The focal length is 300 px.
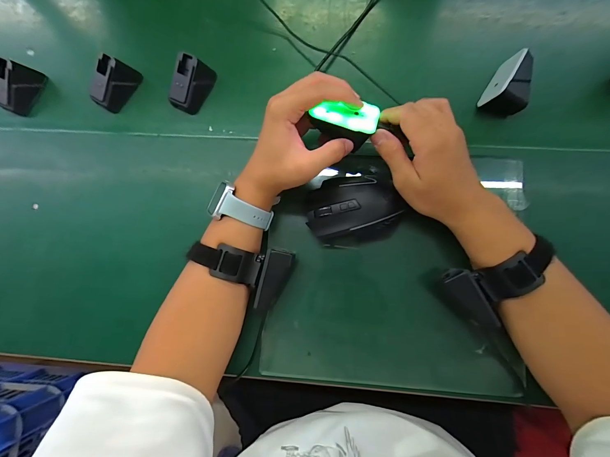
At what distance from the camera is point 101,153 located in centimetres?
39.9

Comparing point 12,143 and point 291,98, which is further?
point 12,143

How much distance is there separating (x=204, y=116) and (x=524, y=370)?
49.1 centimetres

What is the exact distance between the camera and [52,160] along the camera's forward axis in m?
0.401

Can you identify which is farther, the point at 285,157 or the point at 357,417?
the point at 357,417

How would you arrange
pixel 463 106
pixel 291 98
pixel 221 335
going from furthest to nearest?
pixel 463 106 → pixel 221 335 → pixel 291 98

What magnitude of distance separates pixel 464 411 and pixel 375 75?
630 mm

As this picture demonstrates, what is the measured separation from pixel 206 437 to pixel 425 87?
468 mm

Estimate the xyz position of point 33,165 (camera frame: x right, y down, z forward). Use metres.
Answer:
(-0.368, -0.085, 0.402)

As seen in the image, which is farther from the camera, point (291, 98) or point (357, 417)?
point (357, 417)

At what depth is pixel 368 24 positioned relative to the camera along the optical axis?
409 mm

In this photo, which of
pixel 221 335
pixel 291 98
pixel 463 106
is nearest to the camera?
pixel 291 98

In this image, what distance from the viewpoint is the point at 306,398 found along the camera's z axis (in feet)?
2.490

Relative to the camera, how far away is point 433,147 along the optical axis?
27.5 cm

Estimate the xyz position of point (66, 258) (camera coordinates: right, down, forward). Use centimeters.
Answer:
(-30.9, 3.9, 38.3)

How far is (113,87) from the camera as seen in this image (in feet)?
1.289

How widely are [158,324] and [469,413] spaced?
0.594 meters

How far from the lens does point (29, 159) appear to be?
403 mm

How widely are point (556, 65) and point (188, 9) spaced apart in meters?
0.503

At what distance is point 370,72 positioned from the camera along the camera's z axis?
0.404m

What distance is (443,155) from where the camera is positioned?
0.898 feet

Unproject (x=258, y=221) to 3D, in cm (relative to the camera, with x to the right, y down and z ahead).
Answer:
(-5.1, -0.8, 32.2)

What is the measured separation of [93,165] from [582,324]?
570 millimetres
